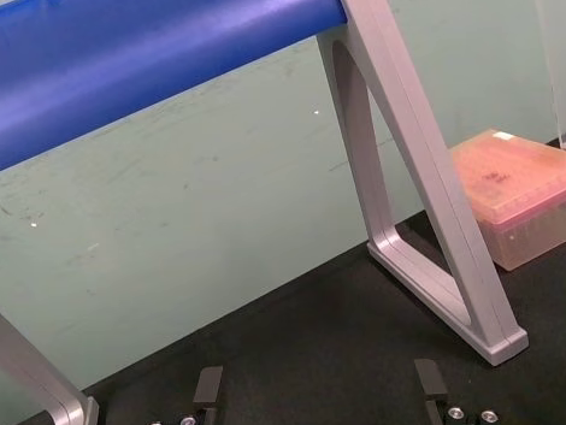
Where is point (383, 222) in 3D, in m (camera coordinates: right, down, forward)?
(0.079, 0.007, 0.372)

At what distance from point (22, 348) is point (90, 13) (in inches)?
9.01

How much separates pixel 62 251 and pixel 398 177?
48.3 cm

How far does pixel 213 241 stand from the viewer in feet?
2.257

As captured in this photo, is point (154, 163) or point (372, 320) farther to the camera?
point (154, 163)

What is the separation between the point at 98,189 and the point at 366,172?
40.6 cm

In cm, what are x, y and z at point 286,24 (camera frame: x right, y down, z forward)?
(0.1, -8.8, 22.2)

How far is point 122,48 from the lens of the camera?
213 millimetres

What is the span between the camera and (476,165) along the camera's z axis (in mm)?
331

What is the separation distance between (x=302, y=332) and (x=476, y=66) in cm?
55.1

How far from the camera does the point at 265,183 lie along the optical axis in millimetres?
674

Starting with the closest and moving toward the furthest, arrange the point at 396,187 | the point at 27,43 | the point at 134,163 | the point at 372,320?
the point at 27,43, the point at 372,320, the point at 134,163, the point at 396,187

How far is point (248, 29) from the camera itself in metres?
0.219

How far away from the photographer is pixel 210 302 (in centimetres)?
72.1

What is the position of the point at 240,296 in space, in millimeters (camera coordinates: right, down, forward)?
(-64, 127, 729)

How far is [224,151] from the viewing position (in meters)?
0.643

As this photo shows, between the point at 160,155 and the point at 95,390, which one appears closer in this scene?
the point at 95,390

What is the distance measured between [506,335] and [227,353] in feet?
0.653

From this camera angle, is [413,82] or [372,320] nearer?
[413,82]

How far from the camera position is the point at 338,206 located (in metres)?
0.716

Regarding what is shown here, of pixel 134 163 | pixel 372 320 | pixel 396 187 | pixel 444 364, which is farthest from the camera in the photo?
pixel 396 187

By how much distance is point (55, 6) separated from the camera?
0.209 meters

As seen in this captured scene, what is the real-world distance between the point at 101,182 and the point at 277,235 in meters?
0.252
